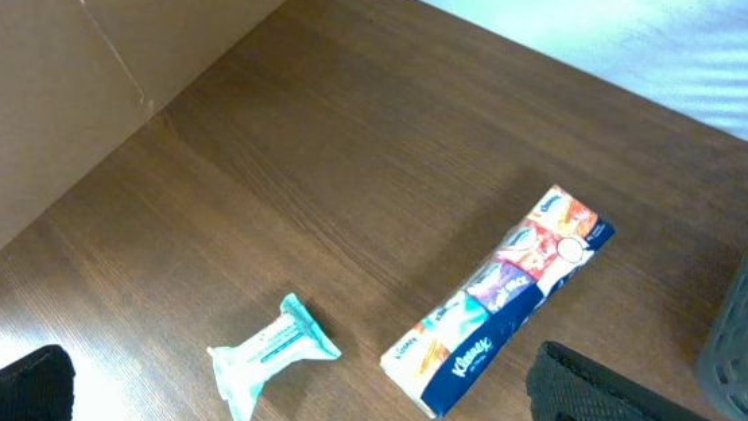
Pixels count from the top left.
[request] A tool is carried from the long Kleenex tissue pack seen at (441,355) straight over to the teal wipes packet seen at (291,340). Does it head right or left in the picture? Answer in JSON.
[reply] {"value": "left"}
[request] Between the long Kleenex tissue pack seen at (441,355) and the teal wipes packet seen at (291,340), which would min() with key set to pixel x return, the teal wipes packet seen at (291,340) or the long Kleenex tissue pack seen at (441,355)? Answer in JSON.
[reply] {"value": "the teal wipes packet"}
